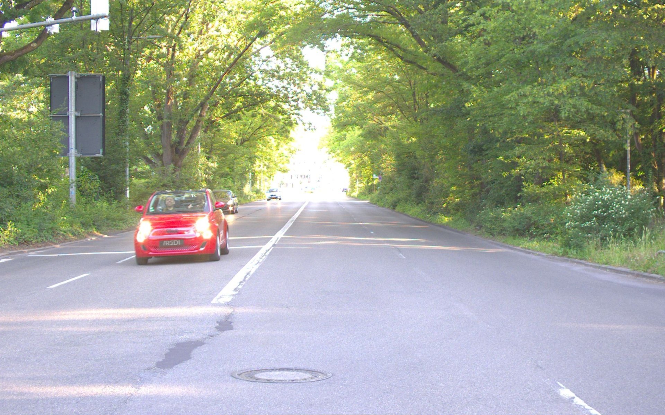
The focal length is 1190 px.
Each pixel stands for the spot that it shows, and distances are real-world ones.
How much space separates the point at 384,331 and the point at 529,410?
4.52 meters

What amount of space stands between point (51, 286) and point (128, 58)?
3981cm

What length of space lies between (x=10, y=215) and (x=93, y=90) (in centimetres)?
1325

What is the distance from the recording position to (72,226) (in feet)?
121

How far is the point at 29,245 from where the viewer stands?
103 ft

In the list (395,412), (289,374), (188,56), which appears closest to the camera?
(395,412)

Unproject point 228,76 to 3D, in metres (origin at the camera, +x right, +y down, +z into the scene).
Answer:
(-5.87, -7.25, 68.50)

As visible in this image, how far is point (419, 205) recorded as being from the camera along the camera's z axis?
67812mm

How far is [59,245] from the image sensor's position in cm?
3253

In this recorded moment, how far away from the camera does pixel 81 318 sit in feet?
45.7

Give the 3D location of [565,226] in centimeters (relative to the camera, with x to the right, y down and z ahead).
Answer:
(616, 59, 3107)

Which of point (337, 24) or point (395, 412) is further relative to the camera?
point (337, 24)

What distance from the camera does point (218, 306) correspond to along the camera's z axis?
48.6ft

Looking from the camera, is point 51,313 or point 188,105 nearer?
point 51,313

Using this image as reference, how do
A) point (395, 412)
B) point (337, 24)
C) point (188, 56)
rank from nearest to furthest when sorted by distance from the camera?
point (395, 412) → point (337, 24) → point (188, 56)

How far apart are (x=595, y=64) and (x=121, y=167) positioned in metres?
24.9

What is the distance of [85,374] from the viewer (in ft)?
31.6

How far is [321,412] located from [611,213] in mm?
18355

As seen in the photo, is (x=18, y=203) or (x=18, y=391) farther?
(x=18, y=203)

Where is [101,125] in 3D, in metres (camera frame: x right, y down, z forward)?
(-8.50, -2.89, 44.10)

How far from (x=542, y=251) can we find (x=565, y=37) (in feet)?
20.8

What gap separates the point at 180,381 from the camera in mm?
9090

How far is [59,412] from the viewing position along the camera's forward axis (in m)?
7.94
